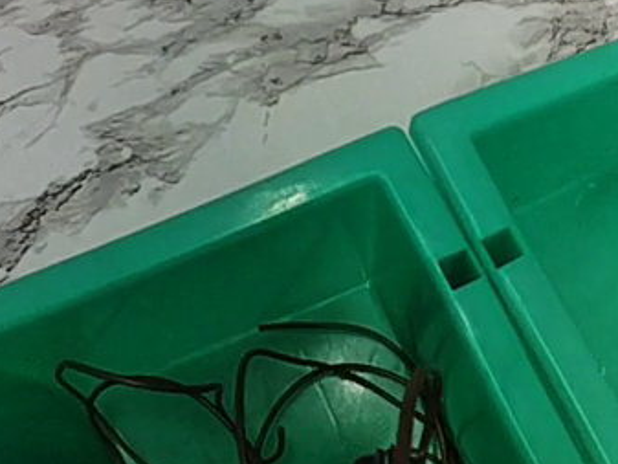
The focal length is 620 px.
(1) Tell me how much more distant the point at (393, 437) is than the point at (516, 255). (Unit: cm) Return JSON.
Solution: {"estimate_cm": 6.1}
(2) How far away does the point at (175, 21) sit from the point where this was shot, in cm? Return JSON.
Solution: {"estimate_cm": 24.4}
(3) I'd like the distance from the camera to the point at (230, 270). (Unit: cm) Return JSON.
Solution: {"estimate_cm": 14.0}
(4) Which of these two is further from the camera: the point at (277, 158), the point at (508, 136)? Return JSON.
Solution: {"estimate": "point at (277, 158)"}
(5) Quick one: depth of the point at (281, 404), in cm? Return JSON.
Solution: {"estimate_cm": 18.6}
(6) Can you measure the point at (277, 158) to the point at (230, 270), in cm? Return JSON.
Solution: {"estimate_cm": 8.6}
